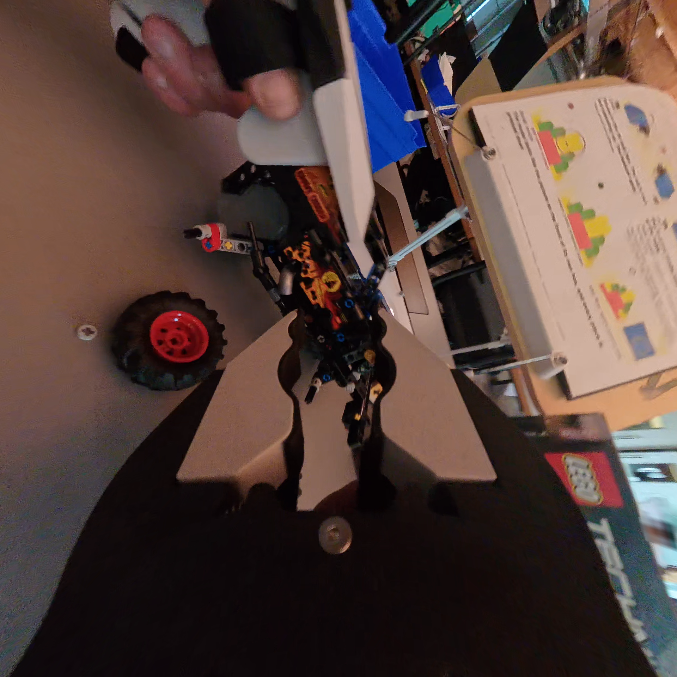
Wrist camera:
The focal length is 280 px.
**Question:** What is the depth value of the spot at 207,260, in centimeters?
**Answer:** 21.1 cm.

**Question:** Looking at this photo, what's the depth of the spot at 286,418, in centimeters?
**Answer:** 7.6 cm.

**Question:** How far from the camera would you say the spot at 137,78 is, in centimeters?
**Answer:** 20.8 cm.

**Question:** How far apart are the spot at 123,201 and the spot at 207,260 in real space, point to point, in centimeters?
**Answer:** 5.7 cm.

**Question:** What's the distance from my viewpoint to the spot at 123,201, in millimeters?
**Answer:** 177 mm.

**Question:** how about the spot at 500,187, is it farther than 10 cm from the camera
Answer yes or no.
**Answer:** Yes.

